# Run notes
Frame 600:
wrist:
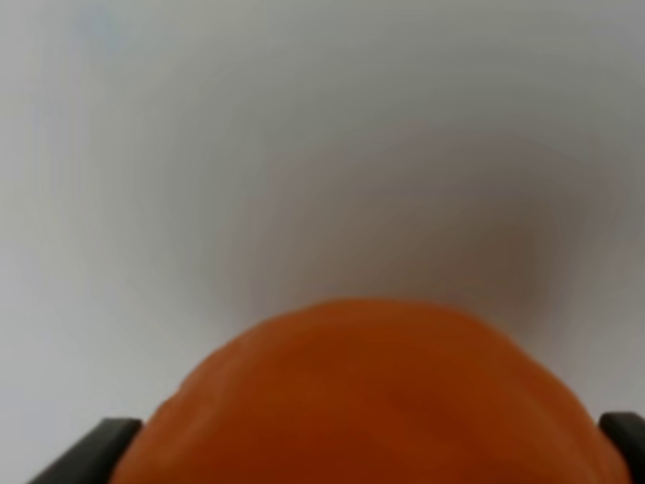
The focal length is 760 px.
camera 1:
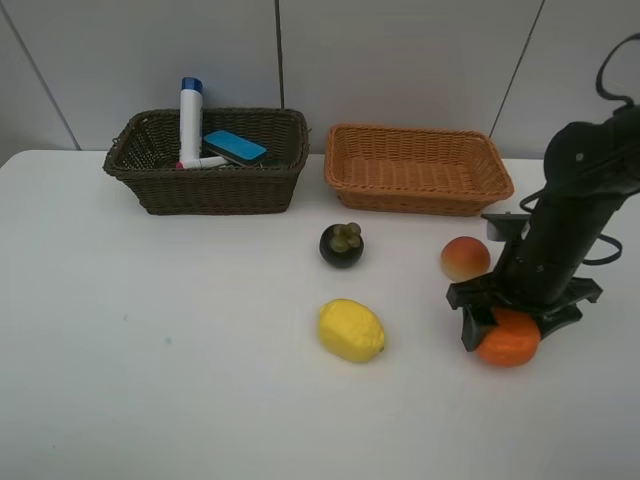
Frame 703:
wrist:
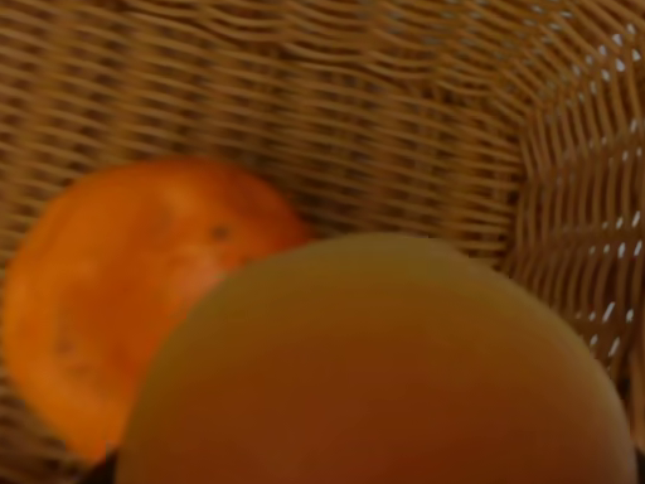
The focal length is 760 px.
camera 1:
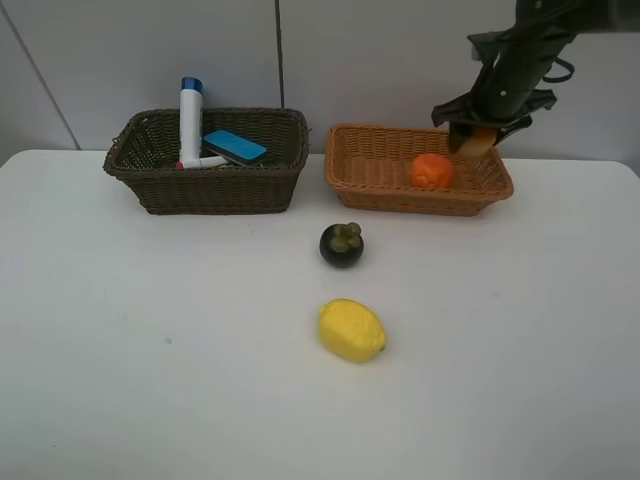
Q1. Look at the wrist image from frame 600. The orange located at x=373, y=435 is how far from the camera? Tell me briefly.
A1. Estimated at 9.3 centimeters.

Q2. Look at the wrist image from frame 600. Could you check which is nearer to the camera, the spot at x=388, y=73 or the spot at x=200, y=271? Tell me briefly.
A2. I'd say the spot at x=388, y=73.

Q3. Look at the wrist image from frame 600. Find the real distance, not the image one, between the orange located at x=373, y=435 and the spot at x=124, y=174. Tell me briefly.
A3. I get 7.0 centimeters.

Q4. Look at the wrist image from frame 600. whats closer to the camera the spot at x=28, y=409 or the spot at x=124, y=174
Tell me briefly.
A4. I'd say the spot at x=124, y=174.

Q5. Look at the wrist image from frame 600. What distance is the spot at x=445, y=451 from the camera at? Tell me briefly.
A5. Roughly 9.2 centimeters from the viewpoint.

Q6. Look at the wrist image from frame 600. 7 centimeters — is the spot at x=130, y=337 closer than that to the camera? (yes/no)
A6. no

